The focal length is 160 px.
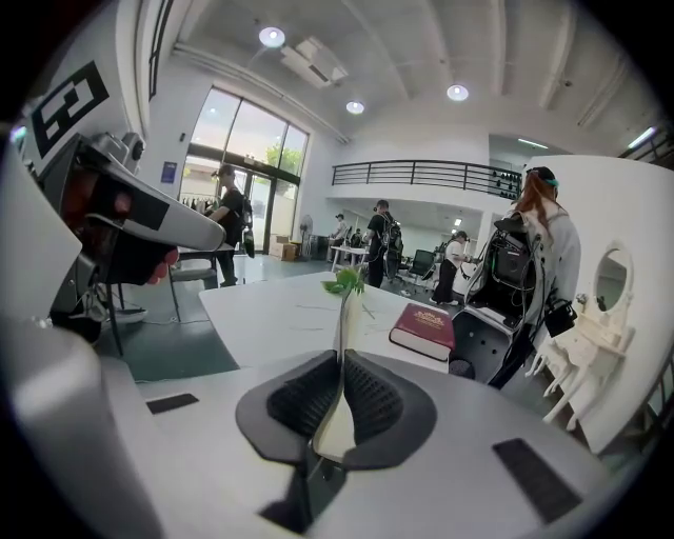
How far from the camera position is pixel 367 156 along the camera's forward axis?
461.9 cm

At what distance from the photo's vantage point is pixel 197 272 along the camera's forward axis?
1249 millimetres

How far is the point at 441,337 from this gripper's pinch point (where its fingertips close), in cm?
36.7

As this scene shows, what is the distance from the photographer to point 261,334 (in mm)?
333

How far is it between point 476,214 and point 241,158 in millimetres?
6376

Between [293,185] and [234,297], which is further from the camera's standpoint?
[293,185]

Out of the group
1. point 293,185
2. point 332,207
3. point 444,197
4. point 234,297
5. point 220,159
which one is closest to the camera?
point 234,297

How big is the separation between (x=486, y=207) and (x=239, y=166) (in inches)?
250.53

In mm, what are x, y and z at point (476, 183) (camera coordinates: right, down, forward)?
(3505, -2293, 3126)

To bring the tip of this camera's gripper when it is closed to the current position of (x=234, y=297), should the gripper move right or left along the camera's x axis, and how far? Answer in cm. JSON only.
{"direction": "left", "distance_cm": 35.2}

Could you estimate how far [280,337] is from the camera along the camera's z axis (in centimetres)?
33.8

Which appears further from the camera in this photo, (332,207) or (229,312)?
(332,207)

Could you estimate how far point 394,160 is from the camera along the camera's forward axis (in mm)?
4164

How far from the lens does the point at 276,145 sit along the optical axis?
12.285ft

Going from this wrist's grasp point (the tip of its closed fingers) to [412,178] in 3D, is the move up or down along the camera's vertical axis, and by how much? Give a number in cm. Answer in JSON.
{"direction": "up", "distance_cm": 273.5}

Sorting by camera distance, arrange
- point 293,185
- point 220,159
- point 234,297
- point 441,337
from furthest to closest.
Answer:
point 293,185
point 220,159
point 234,297
point 441,337

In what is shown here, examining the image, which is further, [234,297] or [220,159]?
[220,159]

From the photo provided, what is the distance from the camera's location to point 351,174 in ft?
16.53

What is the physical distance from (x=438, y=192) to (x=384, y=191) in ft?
5.16

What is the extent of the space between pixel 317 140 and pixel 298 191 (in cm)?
190.0

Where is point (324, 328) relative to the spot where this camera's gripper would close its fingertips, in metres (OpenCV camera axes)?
(-0.040, 0.101, 0.300)

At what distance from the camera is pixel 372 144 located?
4452mm

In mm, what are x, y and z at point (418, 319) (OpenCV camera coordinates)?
(223, 143, 433)

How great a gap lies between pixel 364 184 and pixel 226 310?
5436mm

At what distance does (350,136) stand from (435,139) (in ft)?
9.86

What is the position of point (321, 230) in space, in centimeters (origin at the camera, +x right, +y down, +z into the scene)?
(-76.2, -149.0, 565.0)

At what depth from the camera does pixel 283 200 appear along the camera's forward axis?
4561 mm
